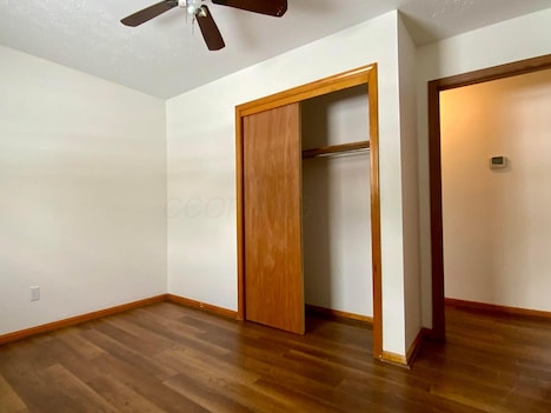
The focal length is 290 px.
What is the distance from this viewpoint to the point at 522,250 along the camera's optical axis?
11.1 ft

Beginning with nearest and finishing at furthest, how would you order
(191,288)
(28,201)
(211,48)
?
(211,48), (28,201), (191,288)

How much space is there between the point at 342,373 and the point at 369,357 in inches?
13.6

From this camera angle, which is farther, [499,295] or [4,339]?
[499,295]

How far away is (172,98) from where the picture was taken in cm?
364

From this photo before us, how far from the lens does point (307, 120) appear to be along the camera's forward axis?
11.0ft

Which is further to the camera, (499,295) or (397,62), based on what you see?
(499,295)

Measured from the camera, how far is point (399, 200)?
2.23m

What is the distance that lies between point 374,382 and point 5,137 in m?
3.47

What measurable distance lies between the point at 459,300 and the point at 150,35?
4.14 meters

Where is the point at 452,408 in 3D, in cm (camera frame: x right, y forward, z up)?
(95, 175, -111)

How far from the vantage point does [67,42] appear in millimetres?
2294

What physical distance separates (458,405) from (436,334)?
946 millimetres

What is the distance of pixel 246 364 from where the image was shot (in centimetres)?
211

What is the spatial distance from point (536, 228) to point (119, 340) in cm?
418

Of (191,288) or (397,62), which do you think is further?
(191,288)

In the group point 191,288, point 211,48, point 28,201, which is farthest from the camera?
point 191,288

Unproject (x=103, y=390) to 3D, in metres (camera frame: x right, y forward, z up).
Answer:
(-1.10, 1.70, -1.16)

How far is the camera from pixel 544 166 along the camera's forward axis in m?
3.31

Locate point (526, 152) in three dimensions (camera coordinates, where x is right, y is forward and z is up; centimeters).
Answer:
(252, 338, 55)

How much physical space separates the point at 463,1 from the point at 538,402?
2.55 metres

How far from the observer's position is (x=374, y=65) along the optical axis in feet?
7.55

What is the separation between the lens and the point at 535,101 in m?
3.33
